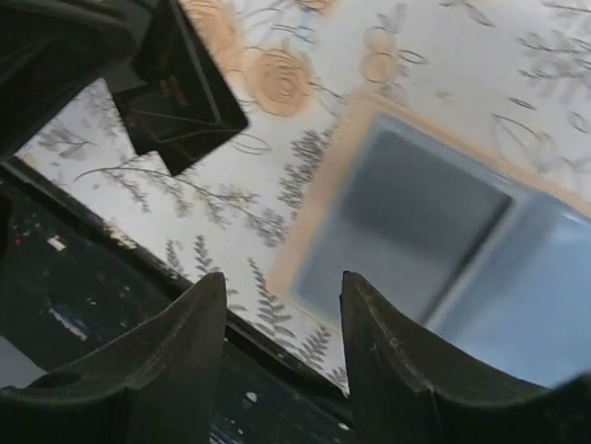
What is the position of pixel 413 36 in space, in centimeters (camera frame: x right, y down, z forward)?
(4.2, -6.7, 18.5)

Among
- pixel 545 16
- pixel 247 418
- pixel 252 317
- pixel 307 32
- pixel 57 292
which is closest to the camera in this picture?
pixel 545 16

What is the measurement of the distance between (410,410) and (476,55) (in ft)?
0.48

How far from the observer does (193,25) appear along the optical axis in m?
0.22

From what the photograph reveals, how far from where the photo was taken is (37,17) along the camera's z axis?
17.4 cm

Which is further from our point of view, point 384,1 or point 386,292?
point 386,292

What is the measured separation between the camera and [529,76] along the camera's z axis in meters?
0.17

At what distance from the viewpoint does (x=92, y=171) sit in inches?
10.71

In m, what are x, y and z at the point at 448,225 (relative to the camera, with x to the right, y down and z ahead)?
(0.057, 0.001, 0.193)

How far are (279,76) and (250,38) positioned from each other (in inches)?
0.78

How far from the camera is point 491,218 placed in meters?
0.19

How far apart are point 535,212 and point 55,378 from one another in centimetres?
16.1

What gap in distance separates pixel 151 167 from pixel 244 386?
128mm

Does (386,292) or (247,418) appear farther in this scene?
(247,418)

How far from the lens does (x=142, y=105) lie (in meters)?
0.24

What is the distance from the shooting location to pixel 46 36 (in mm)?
180

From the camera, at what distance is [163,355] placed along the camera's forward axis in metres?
0.09

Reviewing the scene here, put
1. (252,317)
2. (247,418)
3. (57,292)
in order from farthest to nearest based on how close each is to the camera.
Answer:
(57,292) > (247,418) > (252,317)

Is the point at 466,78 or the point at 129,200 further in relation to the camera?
the point at 129,200

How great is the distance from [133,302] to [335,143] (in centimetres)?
16.2

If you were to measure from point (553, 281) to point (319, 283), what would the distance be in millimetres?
91

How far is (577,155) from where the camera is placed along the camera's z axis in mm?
175

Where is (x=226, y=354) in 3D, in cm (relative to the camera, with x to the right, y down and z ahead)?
(-3.8, 7.2, 28.0)
